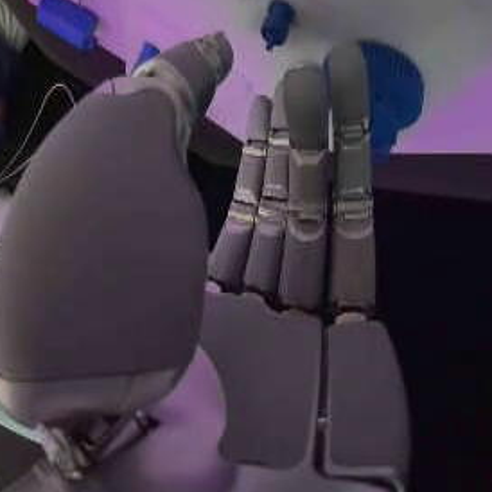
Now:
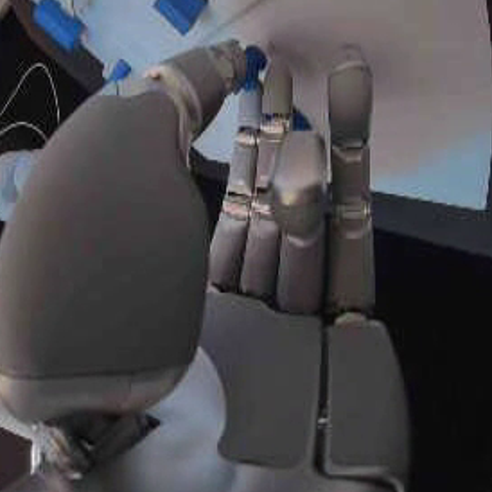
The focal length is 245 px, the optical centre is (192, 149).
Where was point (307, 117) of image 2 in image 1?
[420, 63]
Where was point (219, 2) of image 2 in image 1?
out of view
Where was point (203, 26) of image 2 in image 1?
out of view
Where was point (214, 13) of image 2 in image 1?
out of view
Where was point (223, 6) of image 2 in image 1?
out of view
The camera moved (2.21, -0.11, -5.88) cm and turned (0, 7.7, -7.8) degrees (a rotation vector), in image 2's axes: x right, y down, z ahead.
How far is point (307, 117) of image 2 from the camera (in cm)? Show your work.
In image 1: (420, 63)
Lens distortion: too large to triangulate
Depth ≈ 15.8 cm
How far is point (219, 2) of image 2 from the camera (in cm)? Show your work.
In image 1: out of view, so can't triangulate
Depth ≈ 11.5 cm
